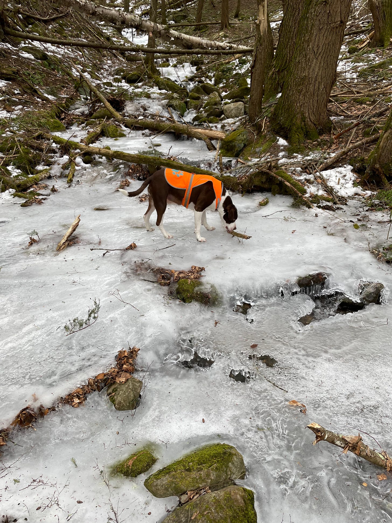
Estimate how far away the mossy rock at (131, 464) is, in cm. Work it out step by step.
Edge pixels: (112, 474), (147, 450)
Physical span ≈ 35.9 cm
Span in the image = √((147 − 112)² + (474 − 450)²) = 42 px
Focal length ≈ 310 px
Distance = focal length × physical span ÷ span in the image = 310 × 35.9 ÷ 42 = 265.0 cm
